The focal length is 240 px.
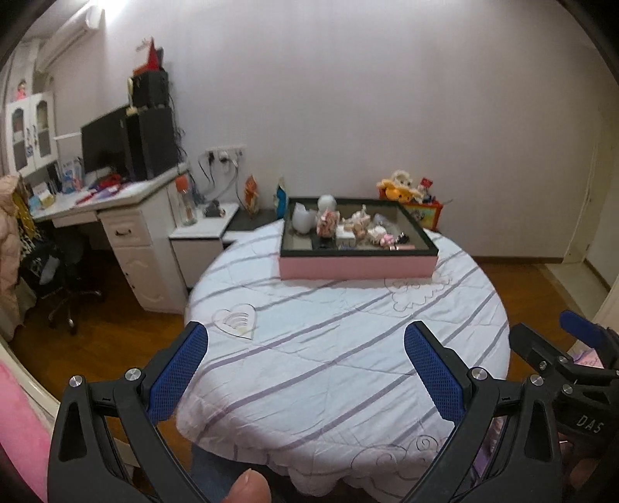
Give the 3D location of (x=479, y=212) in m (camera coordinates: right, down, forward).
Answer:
(1.270, -0.304, 1.368)

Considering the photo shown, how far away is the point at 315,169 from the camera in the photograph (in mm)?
1288

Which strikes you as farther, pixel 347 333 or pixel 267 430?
pixel 347 333

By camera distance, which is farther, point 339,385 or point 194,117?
point 194,117

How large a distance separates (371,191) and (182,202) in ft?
3.491

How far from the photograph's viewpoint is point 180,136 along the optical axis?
45.75 inches

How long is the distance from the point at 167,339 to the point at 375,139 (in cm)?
157.8

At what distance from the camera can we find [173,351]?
0.078 metres

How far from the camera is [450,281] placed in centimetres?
38.6

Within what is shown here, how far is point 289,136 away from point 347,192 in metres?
0.468

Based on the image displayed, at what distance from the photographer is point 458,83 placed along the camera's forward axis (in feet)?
2.988

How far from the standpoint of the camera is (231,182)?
132.1 cm

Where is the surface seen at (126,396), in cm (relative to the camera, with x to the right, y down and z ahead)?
(-5.6, 4.5, 4.9)

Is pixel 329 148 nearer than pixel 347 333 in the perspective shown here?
No

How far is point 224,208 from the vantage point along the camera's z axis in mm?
1322

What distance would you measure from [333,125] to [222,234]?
32.25 inches

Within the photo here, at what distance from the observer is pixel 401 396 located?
0.728ft

